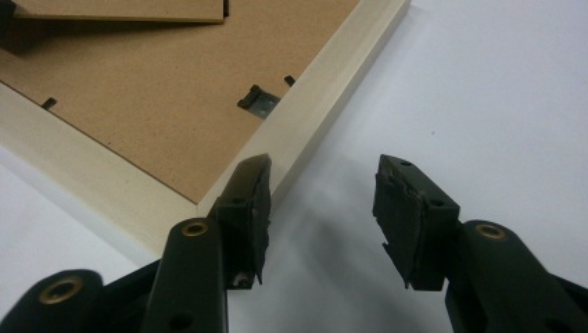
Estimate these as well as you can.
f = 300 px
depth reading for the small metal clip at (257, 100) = 14.6 cm.
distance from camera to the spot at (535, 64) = 17.3 cm.
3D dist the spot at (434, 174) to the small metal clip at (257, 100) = 9.1 cm.
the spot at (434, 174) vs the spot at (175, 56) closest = The spot at (434, 174).
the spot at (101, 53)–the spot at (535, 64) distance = 24.8 cm.
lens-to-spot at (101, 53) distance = 16.8 cm.
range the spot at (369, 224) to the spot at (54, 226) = 14.0 cm.
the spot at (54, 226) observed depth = 13.4 cm.
